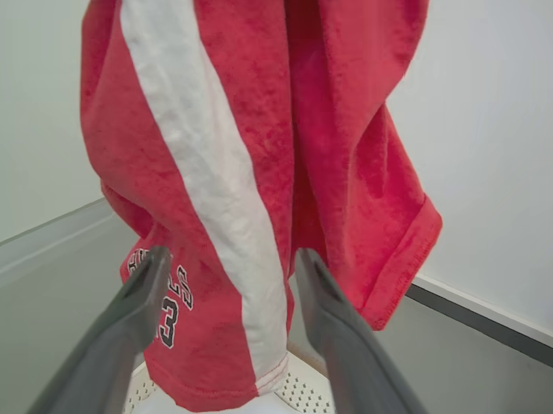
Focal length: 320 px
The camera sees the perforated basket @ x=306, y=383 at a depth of three hundred ninety-eight millimetres.
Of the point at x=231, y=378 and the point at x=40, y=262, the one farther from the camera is the point at x=40, y=262.
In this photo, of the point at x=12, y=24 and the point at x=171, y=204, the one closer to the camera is the point at x=171, y=204.
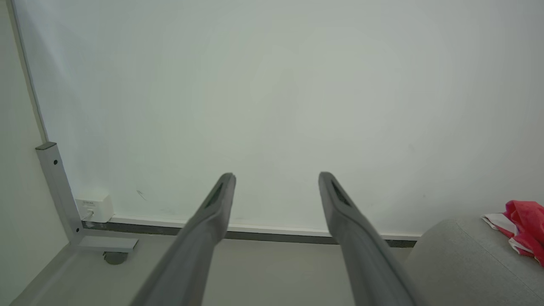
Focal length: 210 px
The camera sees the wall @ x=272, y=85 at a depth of five hundred sixty-nine millimetres.
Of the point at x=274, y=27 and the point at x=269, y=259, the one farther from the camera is the point at x=269, y=259.
